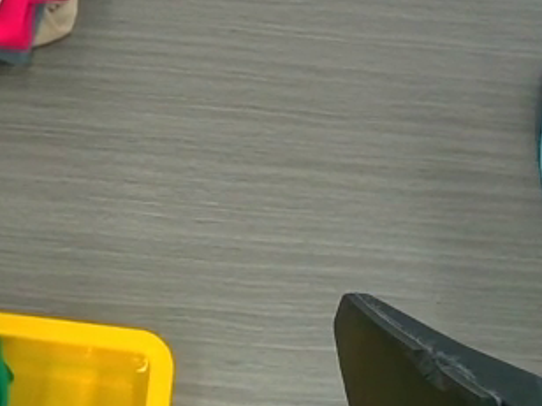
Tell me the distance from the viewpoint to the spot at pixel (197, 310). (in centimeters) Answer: About 42.0cm.
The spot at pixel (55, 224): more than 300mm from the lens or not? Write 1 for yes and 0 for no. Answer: 1
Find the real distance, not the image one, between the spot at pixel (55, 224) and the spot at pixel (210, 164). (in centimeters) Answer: About 10.9cm.
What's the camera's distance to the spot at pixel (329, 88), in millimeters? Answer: About 498mm.
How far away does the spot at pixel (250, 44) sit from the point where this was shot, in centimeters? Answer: About 50.2cm.
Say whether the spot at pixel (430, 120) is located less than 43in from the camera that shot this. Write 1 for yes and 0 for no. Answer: 1
